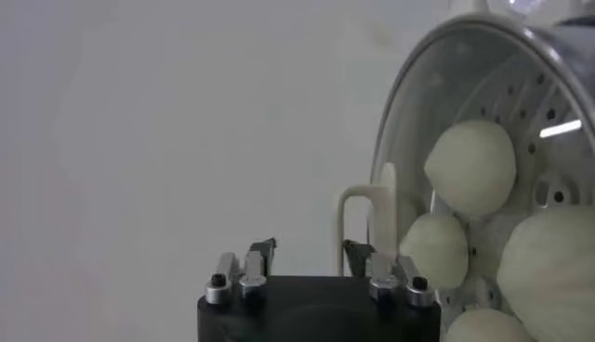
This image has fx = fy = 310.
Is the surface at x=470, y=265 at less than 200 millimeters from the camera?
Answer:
no
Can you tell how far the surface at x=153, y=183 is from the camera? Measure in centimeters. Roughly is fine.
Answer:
approx. 55 centimeters
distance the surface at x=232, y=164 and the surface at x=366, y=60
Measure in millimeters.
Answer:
approx. 310 millimeters
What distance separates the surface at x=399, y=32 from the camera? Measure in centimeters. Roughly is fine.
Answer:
approx. 57 centimeters
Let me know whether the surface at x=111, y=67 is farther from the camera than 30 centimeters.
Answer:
yes
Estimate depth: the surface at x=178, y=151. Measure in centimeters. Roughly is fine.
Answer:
approx. 56 centimeters
